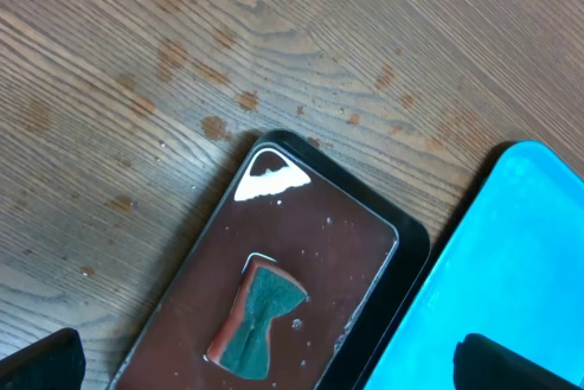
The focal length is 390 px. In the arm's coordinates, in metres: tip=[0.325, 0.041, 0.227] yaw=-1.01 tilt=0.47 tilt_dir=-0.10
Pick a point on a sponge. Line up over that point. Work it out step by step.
Sponge: at (270, 292)
Going straight down, the gripper lands at: (184, 229)
Offset right in the image: about 0.069 m
Offset up in the image: about -0.053 m
Image right, in the arm's axes = (cos(yaw), sin(yaw)) = (cos(-1.01), sin(-1.01)) = (0.532, -0.847)
Image up, in the arm's axes = (-sin(yaw), cos(yaw)) = (0.847, 0.532)
Move = offset right * image right + offset up * image up = 0.069 * (0.532, -0.847) + (-0.053) * (0.847, 0.532) = (-0.008, -0.087) m
Goal = tip + move = (0.325, 0.041) + (-0.008, -0.087) = (0.317, -0.046) m
Length of the move = sqrt((-0.008)^2 + (-0.087)^2) = 0.087 m
Lined up to begin with (within 0.02 m)? 0.087 >= 0.02, so no
